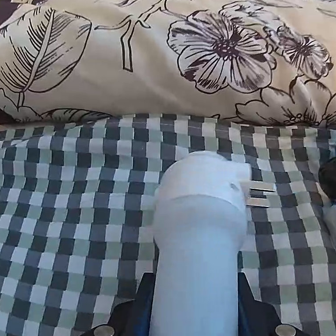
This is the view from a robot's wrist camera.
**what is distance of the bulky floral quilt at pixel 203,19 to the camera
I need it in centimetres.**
About 17.7 centimeters.

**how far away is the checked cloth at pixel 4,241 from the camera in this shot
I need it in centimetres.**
About 14.0 centimeters.

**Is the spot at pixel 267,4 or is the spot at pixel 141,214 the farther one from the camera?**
The spot at pixel 267,4.

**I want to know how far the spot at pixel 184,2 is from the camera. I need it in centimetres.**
About 19.5 centimeters.

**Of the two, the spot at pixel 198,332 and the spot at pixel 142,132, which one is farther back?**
The spot at pixel 142,132.

